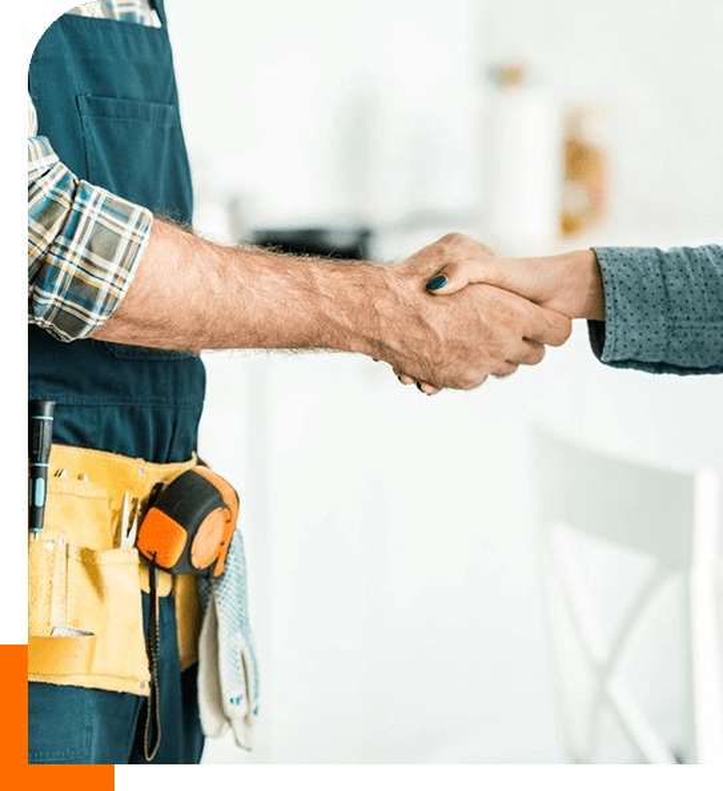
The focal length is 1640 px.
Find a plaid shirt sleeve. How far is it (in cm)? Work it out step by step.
Pixel: (76, 247)
Edges: (44, 137), (87, 334)
Apparent span = sqrt((87 - 44)^2 + (334 - 137)^2) = 202 px
Actual span: about 15.0 cm
Distance = focal length * actual span / apparent span = 1640 * 15.0 / 202 = 121.8 cm
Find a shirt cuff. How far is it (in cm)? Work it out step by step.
Pixel: (631, 308)
Edges: (630, 361), (631, 248)
Apparent span = sqrt((631 - 630)^2 + (361 - 248)^2) = 113 px
Actual span: about 10.4 cm
Distance = focal length * actual span / apparent span = 1640 * 10.4 / 113 = 150.9 cm
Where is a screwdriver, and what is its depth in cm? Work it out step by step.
Pixel: (39, 460)
Edges: (36, 538), (41, 401)
Apparent span = sqrt((41 - 36)^2 + (538 - 401)^2) = 137 px
Actual span: about 10.8 cm
Distance = focal length * actual span / apparent span = 1640 * 10.8 / 137 = 129.3 cm
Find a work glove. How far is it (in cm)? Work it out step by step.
Pixel: (228, 654)
Edges: (236, 531), (239, 745)
Apparent span = sqrt((239 - 236)^2 + (745 - 531)^2) = 214 px
Actual span: about 19.4 cm
Distance = focal length * actual span / apparent span = 1640 * 19.4 / 214 = 148.7 cm
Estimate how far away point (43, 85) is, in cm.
129.5
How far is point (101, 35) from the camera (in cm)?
134.8
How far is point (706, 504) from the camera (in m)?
1.727
